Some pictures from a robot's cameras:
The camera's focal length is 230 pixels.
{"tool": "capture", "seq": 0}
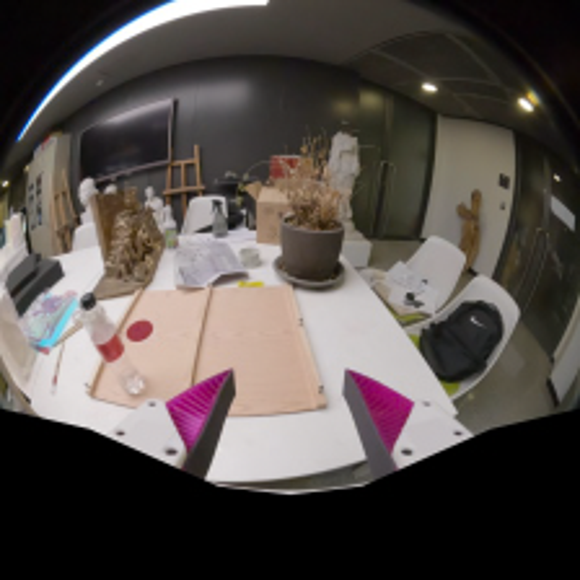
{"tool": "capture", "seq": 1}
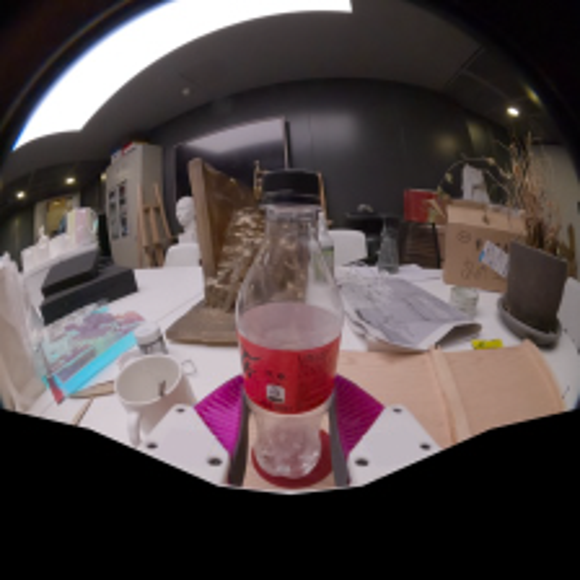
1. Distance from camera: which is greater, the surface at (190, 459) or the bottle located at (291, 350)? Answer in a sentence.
Of the two, the surface at (190, 459) and the bottle located at (291, 350), the farther is the bottle located at (291, 350).
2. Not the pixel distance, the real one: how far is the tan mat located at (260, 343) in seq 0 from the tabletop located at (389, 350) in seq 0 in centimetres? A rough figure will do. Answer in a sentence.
The segment joining the tan mat located at (260, 343) in seq 0 and the tabletop located at (389, 350) in seq 0 has a length of 34 centimeters.
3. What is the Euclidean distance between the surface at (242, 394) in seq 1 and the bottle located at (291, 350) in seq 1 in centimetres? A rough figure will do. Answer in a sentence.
The surface at (242, 394) in seq 1 and the bottle located at (291, 350) in seq 1 sit about 5 centimeters from each other.
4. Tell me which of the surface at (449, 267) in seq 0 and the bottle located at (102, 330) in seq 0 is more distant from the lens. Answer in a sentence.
Between the surface at (449, 267) in seq 0 and the bottle located at (102, 330) in seq 0, the greater distance from the camera belongs to the surface at (449, 267) in seq 0.
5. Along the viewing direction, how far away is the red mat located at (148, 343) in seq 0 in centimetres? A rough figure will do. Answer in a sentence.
From where the picture was taken, the red mat located at (148, 343) in seq 0 is about 50 centimeters away.
